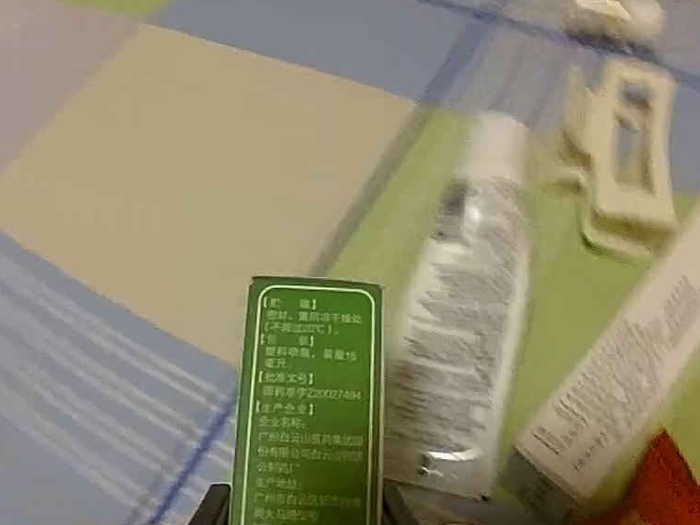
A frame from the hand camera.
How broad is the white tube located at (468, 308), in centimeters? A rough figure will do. Roughly 4 centimeters
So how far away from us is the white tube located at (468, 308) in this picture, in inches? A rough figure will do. Roughly 9 inches
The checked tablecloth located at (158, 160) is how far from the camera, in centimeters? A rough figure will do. Roughly 29 centimeters
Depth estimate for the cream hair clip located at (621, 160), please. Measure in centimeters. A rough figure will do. Roughly 23 centimeters
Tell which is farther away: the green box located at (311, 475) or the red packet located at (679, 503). The red packet
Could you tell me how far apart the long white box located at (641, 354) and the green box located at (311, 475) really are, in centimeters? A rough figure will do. Roughly 10 centimeters
